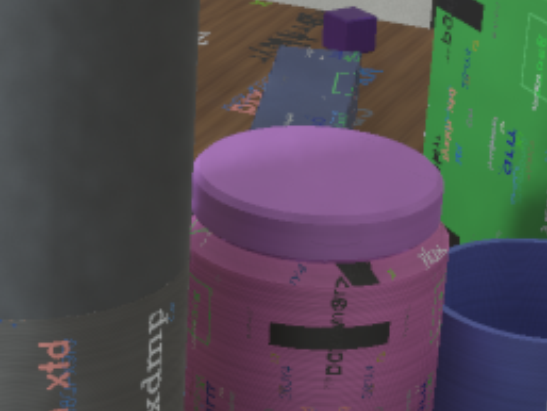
depth to the point at (514, 228):
70.1 centimeters.
depth to the point at (479, 205):
72.1 centimeters.
the jar at (303, 322) depth estimate:
55.7 centimeters.
farther from lens, the point at (473, 7) or the point at (15, 50):
The point at (473, 7).
